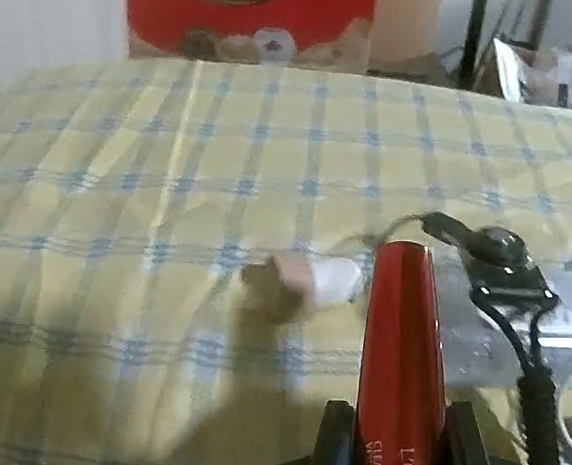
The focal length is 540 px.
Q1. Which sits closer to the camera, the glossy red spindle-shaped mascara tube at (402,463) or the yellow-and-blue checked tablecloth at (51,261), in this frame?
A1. the glossy red spindle-shaped mascara tube

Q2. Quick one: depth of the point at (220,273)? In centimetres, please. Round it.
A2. ~21 cm

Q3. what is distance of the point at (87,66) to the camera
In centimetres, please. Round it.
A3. ~35 cm

